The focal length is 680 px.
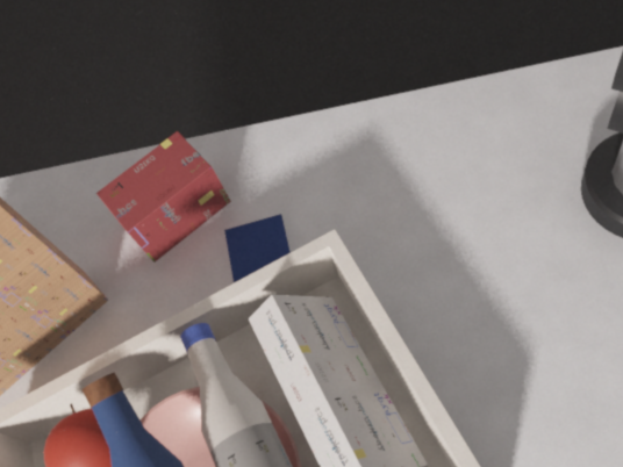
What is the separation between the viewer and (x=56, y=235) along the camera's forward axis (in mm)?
841

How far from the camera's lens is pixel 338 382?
615 mm

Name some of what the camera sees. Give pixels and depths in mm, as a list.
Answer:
- box [336, 396]: 599 mm
- bottle [141, 461]: 549 mm

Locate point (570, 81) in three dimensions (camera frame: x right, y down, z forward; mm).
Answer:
(306, -180, 810)

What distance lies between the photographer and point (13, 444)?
26.99 inches

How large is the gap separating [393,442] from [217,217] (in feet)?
1.12

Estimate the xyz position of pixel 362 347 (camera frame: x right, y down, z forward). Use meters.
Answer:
(0.052, 0.117, 0.701)

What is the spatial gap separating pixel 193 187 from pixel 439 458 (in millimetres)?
378

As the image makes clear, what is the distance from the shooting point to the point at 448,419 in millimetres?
584

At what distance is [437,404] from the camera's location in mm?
591

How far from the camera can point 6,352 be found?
0.72m

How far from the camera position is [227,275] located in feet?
2.53

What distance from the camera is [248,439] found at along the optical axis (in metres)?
0.58
